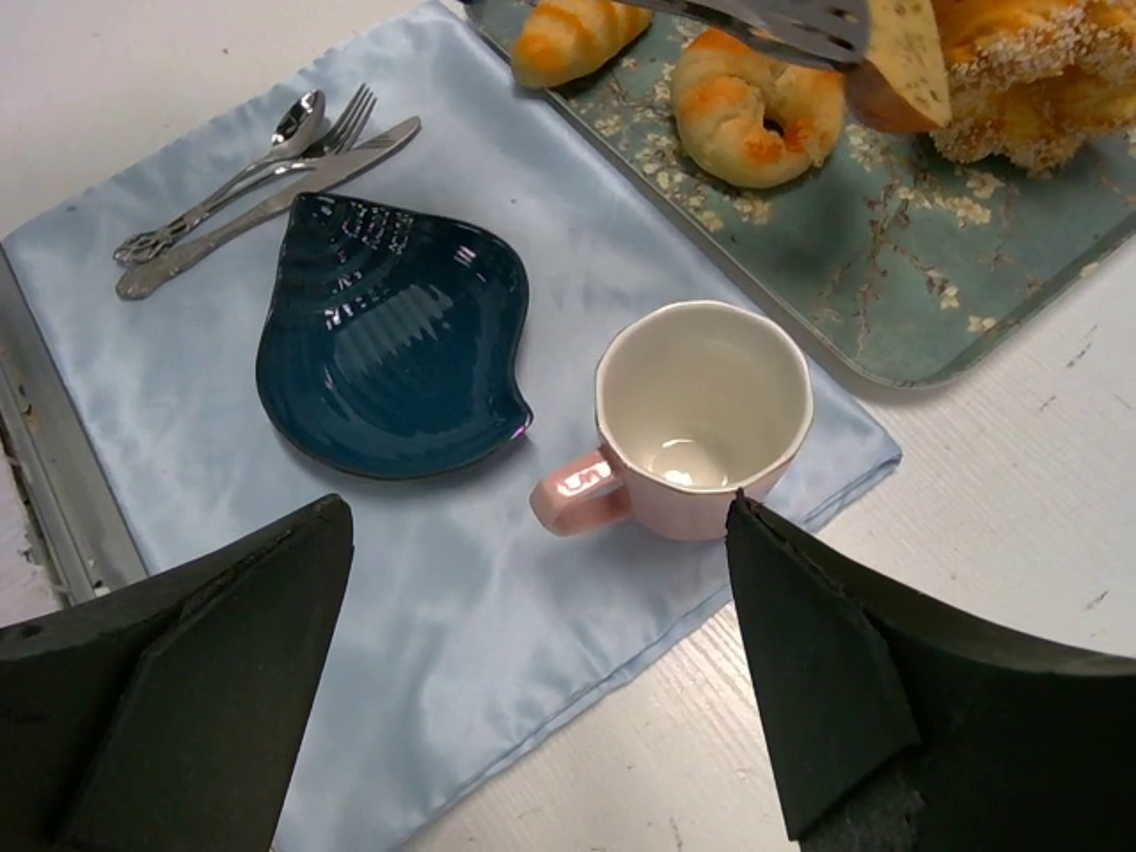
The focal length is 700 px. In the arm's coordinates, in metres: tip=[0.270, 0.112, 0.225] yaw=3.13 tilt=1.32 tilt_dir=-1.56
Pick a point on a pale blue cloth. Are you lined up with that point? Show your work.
Pale blue cloth: at (584, 586)
Spot straight below the gripper: (584, 648)
Error right in the picture ≈ 0.000 m
Error up in the picture ≈ 0.030 m
Picture right, in the arm's axes = (cos(yaw), sin(yaw)) = (cos(3.13), sin(3.13)) = (-1.000, 0.012)
Picture up, in the arm's axes = (-sin(yaw), cos(yaw)) = (-0.012, -1.000)
Move = error right × picture right + error up × picture up = 0.000 × (-1.000, 0.012) + 0.030 × (-0.012, -1.000) = (0.000, -0.030) m
Target = tip + move = (0.270, 0.112) + (0.000, -0.030) = (0.270, 0.082) m
Distance to move = √(0.000² + (-0.030)²) = 0.030 m
Lined up (within 0.02 m)? 0.030 ≥ 0.02, so no
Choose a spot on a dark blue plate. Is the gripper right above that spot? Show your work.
Dark blue plate: at (391, 348)
Spot straight below the gripper: (584, 648)
Error right in the picture ≈ -0.110 m
Error up in the picture ≈ 0.162 m
Picture right, in the arm's axes = (cos(yaw), sin(yaw)) = (cos(3.13), sin(3.13)) = (-1.000, 0.012)
Picture up, in the arm's axes = (-sin(yaw), cos(yaw)) = (-0.012, -1.000)
Move = error right × picture right + error up × picture up = -0.110 × (-1.000, 0.012) + 0.162 × (-0.012, -1.000) = (0.108, -0.163) m
Target = tip + move = (0.270, 0.112) + (0.108, -0.163) = (0.378, -0.051) m
Distance to move = √(0.108² + (-0.163)²) = 0.196 m
Lined up (within 0.02 m)? 0.196 ≥ 0.02, so no
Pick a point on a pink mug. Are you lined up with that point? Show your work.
Pink mug: at (702, 418)
Spot straight below the gripper: (584, 648)
Error right in the picture ≈ 0.059 m
Error up in the picture ≈ 0.104 m
Picture right, in the arm's axes = (cos(yaw), sin(yaw)) = (cos(3.13), sin(3.13)) = (-1.000, 0.012)
Picture up, in the arm's axes = (-sin(yaw), cos(yaw)) = (-0.012, -1.000)
Move = error right × picture right + error up × picture up = 0.059 × (-1.000, 0.012) + 0.104 × (-0.012, -1.000) = (-0.060, -0.103) m
Target = tip + move = (0.270, 0.112) + (-0.060, -0.103) = (0.210, 0.009) m
Distance to move = √((-0.060)² + (-0.103)²) = 0.119 m
Lined up (within 0.02 m)? 0.119 ≥ 0.02, so no
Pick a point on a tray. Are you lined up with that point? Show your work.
Tray: at (923, 267)
Spot straight below the gripper: (584, 648)
Error right in the picture ≈ 0.197 m
Error up in the picture ≈ 0.211 m
Picture right, in the arm's axes = (cos(yaw), sin(yaw)) = (cos(3.13), sin(3.13)) = (-1.000, 0.012)
Picture up, in the arm's axes = (-sin(yaw), cos(yaw)) = (-0.012, -1.000)
Move = error right × picture right + error up × picture up = 0.197 × (-1.000, 0.012) + 0.211 × (-0.012, -1.000) = (-0.200, -0.209) m
Target = tip + move = (0.270, 0.112) + (-0.200, -0.209) = (0.070, -0.097) m
Distance to move = √((-0.200)² + (-0.209)²) = 0.289 m
Lined up (within 0.02 m)? 0.289 ≥ 0.02, so no
